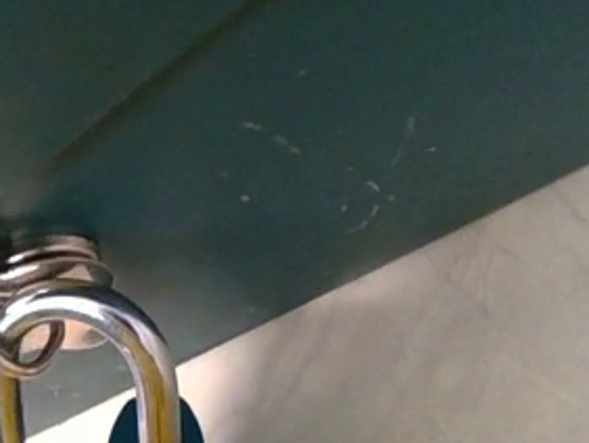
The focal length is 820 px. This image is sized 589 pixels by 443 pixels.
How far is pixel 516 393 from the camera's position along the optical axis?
0.097 meters

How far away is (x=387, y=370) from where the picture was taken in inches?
4.20

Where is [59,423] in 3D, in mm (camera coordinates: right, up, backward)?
(-42, -36, -141)

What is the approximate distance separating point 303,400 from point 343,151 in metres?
0.046

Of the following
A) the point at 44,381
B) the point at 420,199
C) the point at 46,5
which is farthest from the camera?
the point at 44,381

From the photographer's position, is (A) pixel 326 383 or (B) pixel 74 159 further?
(A) pixel 326 383

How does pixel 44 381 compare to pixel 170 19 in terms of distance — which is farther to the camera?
pixel 44 381

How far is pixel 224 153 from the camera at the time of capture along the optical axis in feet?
0.240

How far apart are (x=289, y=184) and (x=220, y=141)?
0.013 m

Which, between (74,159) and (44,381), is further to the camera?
(44,381)

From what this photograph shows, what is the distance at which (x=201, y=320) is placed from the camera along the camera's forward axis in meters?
0.111

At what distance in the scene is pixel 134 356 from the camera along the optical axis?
79mm

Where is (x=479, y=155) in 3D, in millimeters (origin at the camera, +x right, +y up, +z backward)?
(18, 7, -88)

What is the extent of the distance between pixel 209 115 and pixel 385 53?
15 millimetres

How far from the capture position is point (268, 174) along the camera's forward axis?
79mm

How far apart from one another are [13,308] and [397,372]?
0.166 ft

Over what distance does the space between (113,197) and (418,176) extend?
0.032 m

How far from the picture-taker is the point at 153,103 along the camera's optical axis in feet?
0.208

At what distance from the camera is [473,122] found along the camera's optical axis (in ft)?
0.265

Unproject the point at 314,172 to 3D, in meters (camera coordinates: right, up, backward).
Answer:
(0.002, 0.005, -0.081)

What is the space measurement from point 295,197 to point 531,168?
2.7cm

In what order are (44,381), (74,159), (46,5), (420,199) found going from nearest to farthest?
(46,5) < (74,159) < (420,199) < (44,381)

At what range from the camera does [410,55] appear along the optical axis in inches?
2.68
